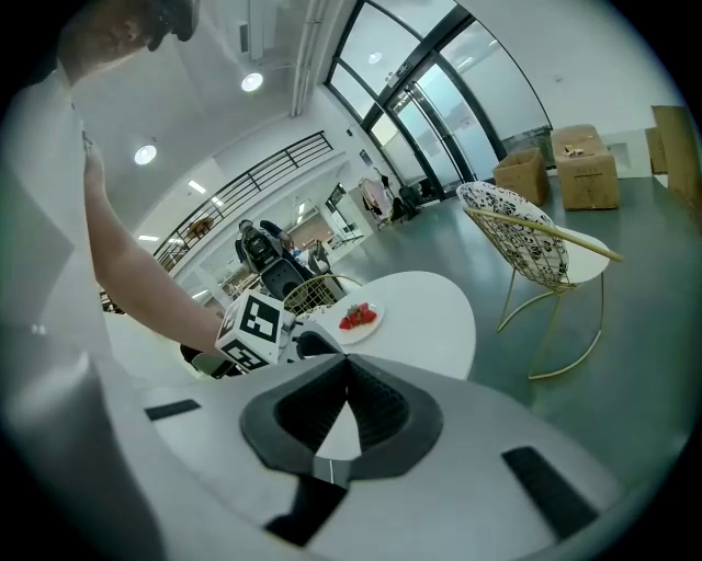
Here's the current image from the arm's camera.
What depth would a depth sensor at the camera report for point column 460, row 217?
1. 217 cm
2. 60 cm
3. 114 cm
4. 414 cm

1

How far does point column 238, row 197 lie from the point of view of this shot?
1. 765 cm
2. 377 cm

2

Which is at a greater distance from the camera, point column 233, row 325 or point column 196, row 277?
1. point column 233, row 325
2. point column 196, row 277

2

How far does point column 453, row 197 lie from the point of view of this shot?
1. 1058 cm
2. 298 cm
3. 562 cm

2

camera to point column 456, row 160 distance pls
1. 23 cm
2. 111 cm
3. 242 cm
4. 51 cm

3

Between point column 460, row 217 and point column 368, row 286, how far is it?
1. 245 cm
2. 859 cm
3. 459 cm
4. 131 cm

1

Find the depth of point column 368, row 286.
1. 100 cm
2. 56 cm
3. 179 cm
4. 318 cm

2

